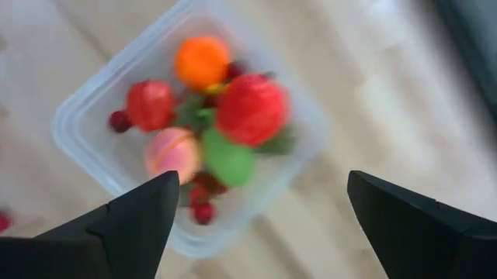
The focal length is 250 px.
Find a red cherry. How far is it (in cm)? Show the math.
Pixel: (119, 123)
Opposite edges: (114, 113), (124, 131)
Apparent span = sqrt((124 - 114)^2 + (131 - 113)^2) = 21 px
Real span: about 1.9 cm
Distance = focal length * real span / apparent span = 250 * 1.9 / 21 = 22.6 cm
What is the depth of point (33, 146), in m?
0.244
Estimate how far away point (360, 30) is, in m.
0.299
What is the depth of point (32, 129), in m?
0.243
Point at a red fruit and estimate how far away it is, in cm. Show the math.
Pixel: (252, 113)
Opposite edges: (227, 138), (276, 82)
Apparent span = sqrt((276 - 227)^2 + (138 - 82)^2) = 74 px
Real span: about 5.9 cm
Distance = focal length * real span / apparent span = 250 * 5.9 / 74 = 19.9 cm
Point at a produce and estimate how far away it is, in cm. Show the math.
Pixel: (173, 150)
Opposite edges: (148, 147), (201, 161)
Apparent span = sqrt((201 - 148)^2 + (161 - 147)^2) = 55 px
Real span: about 5.0 cm
Distance = focal length * real span / apparent span = 250 * 5.0 / 55 = 22.7 cm
